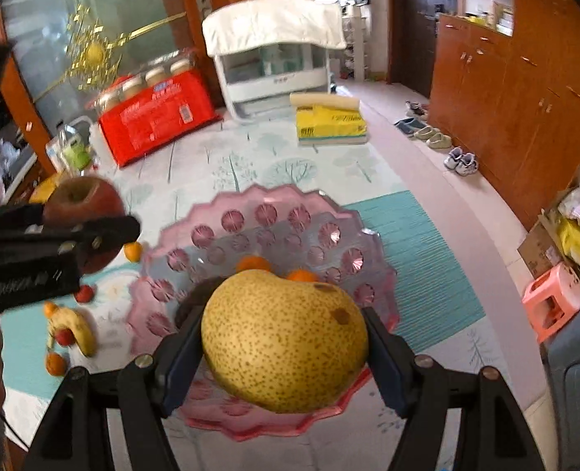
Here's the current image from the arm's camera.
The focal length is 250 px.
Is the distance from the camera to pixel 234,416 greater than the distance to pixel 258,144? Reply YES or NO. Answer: NO
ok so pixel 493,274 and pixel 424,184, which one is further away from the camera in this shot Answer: pixel 424,184
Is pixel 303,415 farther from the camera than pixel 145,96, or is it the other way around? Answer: pixel 145,96
